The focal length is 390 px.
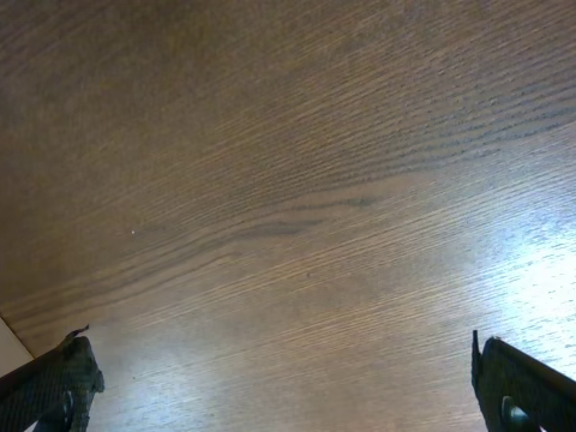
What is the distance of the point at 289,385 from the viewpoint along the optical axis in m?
0.303

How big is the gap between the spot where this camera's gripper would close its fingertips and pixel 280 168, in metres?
0.164

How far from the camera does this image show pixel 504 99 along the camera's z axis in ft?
0.702

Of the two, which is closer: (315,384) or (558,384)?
(558,384)

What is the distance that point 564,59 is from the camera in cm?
20.3

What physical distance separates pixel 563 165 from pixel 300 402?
246 mm

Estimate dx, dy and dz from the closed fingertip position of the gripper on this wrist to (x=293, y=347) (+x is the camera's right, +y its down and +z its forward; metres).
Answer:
(0.004, 0.064, 0.196)

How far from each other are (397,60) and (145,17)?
5.81 inches

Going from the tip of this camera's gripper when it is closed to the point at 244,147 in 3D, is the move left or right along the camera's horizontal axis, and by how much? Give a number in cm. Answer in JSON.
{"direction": "left", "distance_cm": 2.7}

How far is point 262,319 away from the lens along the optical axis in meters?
0.286

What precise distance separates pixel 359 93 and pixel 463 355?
19.4cm

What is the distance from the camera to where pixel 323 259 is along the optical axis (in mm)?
263

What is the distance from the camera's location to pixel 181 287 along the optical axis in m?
0.286

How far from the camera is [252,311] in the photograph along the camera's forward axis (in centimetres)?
28.5

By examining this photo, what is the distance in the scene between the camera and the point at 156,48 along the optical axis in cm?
23.1

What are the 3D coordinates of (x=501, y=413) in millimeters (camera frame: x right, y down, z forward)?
(46, 43, 84)

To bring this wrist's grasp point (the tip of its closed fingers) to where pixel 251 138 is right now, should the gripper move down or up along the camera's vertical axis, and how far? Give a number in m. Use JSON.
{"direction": "up", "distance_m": 0.082}

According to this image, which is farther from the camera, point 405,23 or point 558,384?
point 405,23

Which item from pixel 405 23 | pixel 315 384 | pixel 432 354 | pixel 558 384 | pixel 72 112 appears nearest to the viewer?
pixel 558 384

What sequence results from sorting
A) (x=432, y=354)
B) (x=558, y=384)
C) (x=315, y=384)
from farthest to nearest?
(x=315, y=384) > (x=432, y=354) > (x=558, y=384)

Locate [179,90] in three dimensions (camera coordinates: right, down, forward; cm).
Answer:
(-6.6, -7.7, 23.8)

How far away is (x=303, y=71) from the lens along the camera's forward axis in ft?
0.735

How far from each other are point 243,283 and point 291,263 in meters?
0.039

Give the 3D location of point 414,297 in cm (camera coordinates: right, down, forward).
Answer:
(8.5, 5.5, 26.2)

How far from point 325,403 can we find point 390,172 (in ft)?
0.621

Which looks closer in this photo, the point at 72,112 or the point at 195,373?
the point at 72,112

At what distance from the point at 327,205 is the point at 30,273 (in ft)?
0.780
